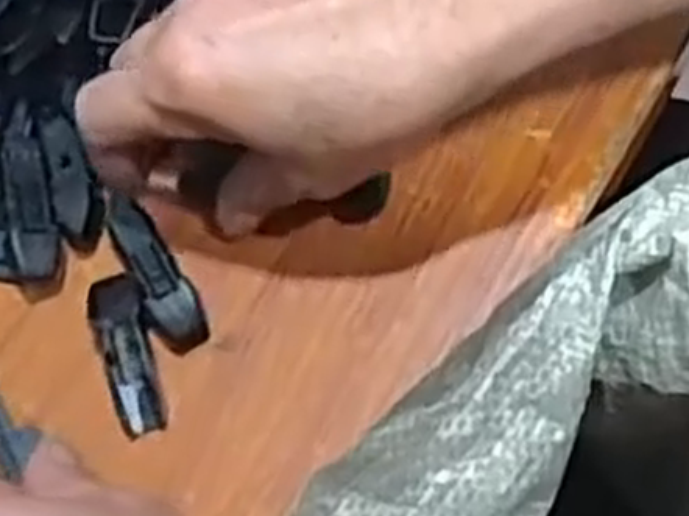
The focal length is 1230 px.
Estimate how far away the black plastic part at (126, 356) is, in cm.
41.0
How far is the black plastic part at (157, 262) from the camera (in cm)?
42.4
